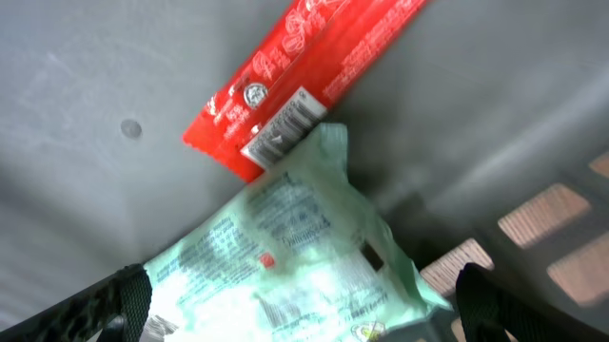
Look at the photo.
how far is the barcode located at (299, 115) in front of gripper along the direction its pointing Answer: 0.033m
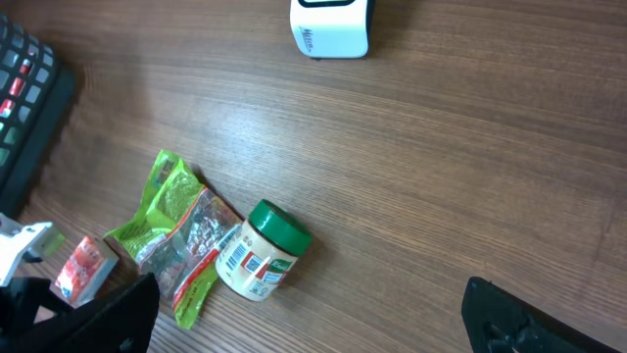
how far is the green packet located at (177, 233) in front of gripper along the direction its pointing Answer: 0.244m
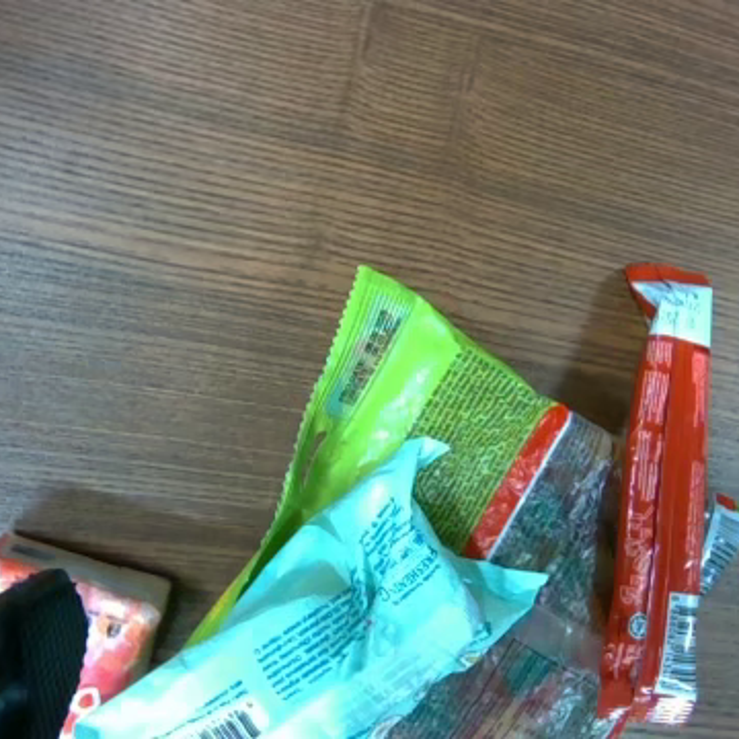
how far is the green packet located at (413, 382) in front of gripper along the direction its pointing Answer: 0.117m
